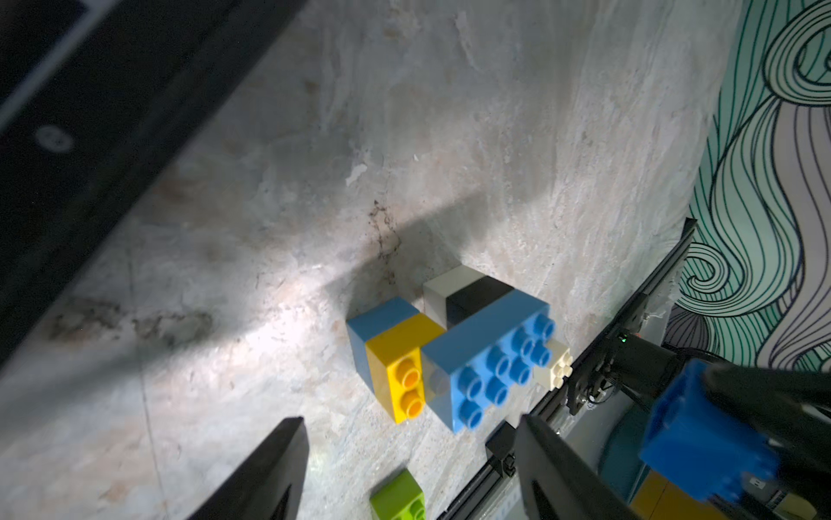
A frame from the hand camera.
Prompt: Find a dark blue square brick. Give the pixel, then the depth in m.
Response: (706, 445), 0.101 meters

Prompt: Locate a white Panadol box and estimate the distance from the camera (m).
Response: Not in the image.

